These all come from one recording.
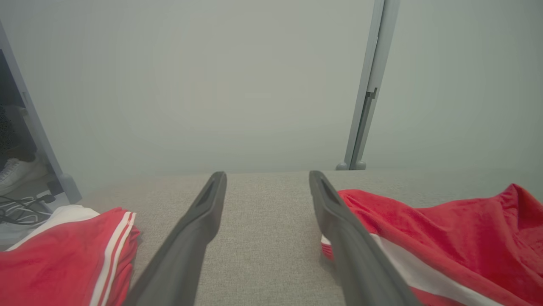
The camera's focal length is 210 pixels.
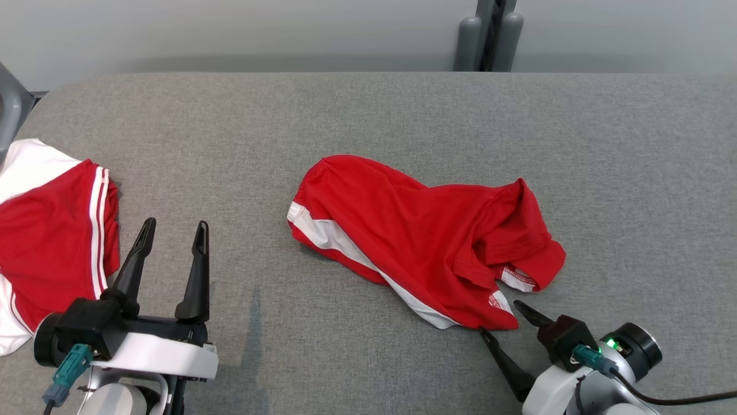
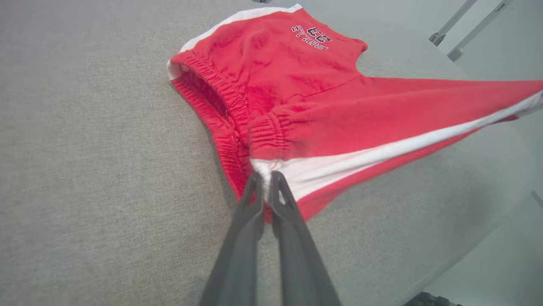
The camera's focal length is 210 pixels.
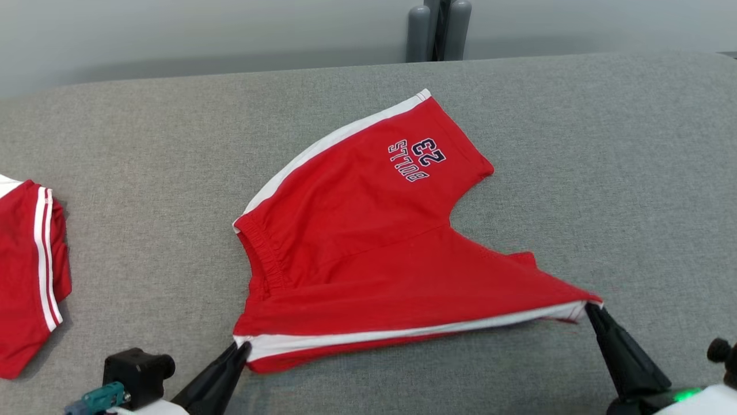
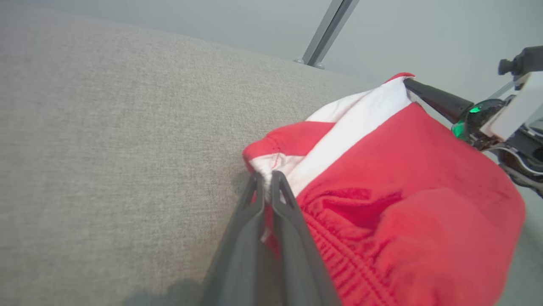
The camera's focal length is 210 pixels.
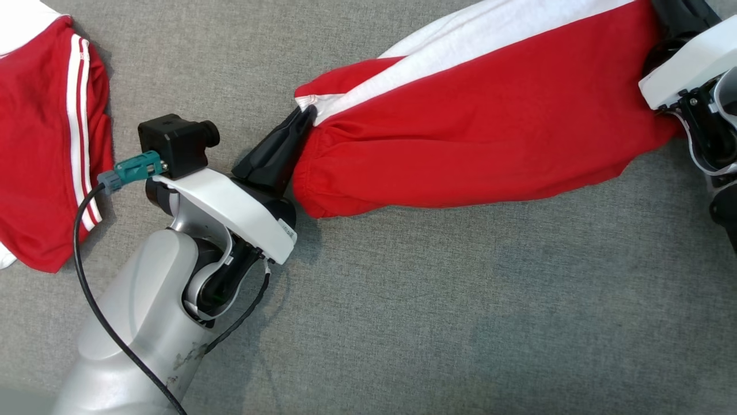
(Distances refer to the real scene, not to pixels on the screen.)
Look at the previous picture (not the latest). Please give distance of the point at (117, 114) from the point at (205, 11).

17 inches

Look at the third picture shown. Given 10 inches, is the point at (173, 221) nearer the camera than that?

yes

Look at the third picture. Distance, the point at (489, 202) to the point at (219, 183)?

15 inches

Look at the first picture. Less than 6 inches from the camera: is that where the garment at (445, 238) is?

no

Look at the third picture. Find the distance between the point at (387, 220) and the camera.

9 inches

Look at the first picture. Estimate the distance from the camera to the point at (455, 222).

9 inches

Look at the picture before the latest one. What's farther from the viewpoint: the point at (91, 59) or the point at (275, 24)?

the point at (275, 24)

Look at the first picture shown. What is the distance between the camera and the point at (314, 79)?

25 inches

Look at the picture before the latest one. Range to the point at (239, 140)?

6 inches

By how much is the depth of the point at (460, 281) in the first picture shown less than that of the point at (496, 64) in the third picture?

27 inches

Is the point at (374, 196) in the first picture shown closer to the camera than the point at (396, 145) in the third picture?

no

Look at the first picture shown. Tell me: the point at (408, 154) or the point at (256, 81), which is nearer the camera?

the point at (256, 81)

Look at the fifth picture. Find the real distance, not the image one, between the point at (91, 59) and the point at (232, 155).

5 inches

